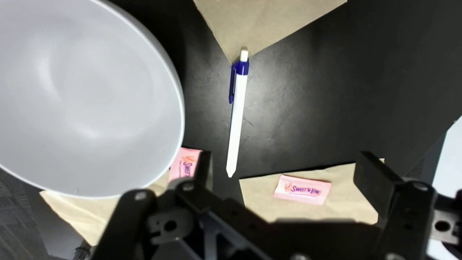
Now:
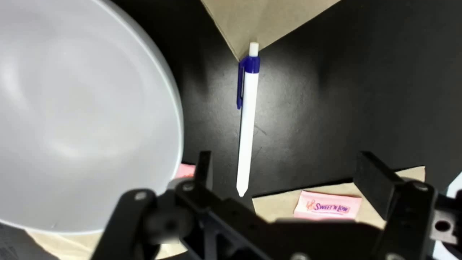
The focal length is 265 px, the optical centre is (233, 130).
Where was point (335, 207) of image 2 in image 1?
[309, 190]
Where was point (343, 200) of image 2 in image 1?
[315, 184]
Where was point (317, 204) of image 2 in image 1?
[294, 186]
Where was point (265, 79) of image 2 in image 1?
[253, 80]
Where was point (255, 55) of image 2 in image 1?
[245, 60]
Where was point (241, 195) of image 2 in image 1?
[229, 176]
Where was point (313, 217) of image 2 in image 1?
[291, 198]
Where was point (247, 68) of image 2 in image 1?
[238, 71]
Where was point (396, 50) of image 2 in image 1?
[361, 62]
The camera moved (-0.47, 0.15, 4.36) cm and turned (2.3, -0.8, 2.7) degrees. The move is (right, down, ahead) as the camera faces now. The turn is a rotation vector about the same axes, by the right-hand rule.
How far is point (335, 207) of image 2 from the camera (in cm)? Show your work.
Same point in image 1: (309, 190)
Lens distortion: small
Without the rotation = (309, 190) rotated by (-2.3, 0.8, -2.7) degrees = (317, 198)
Disparity in x = 317 - 335 = -18 px
Pixels from centre = 317 - 233 = 84 px
Depth = (focal length · move right - pixels from centre · move ahead) / disparity = (265 · (-0.47) - 84 · 4.36) / (-18) = (-124.55 - 366.24) / (-18) = -490.79 / (-18) = 27.3 cm
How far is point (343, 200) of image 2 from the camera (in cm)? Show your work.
Same point in image 1: (315, 184)
Lens distortion: small
Without the rotation = (315, 184) rotated by (-2.3, 0.8, -2.7) degrees = (323, 191)
Disparity in x = 323 - 343 = -20 px
Pixels from centre = 323 - 233 = 90 px
Depth = (focal length · move right - pixels from centre · move ahead) / disparity = (265 · (-0.47) - 90 · 4.36) / (-20) = (-124.55 - 392.4) / (-20) = -516.95 / (-20) = 25.8 cm
